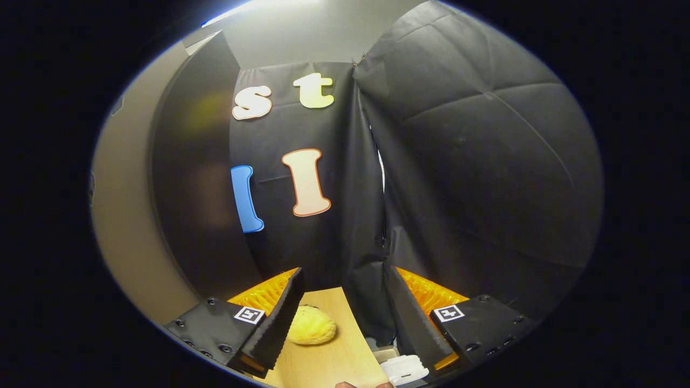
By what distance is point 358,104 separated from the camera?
0.761 metres

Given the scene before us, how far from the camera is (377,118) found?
68.6cm

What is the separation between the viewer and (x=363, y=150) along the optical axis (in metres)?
0.784

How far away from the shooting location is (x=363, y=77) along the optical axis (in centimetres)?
66.7

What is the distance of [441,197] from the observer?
472mm

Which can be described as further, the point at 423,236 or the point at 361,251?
the point at 361,251

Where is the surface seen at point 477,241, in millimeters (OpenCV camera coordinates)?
(346, 128, 346)

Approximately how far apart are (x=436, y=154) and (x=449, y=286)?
518mm

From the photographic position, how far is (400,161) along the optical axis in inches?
25.12

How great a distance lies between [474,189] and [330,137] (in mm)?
633

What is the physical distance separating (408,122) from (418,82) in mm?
161

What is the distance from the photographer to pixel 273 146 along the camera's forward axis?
0.670 metres

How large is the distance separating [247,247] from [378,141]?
708mm

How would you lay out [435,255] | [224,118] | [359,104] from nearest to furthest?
[224,118] → [435,255] → [359,104]

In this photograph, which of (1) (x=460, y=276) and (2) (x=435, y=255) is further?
(2) (x=435, y=255)

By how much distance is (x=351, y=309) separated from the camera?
1.832ft

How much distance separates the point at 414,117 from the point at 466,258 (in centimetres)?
51.0

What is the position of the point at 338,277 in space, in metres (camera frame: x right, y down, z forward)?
(-0.038, 0.475, 0.827)

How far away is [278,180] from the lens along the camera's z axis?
2.249 ft

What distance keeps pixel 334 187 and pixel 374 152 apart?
0.264m

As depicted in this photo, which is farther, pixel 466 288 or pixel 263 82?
pixel 263 82

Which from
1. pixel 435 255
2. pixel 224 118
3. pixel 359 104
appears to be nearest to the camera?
pixel 224 118

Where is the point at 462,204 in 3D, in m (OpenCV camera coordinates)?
(0.309, 0.019, 0.387)
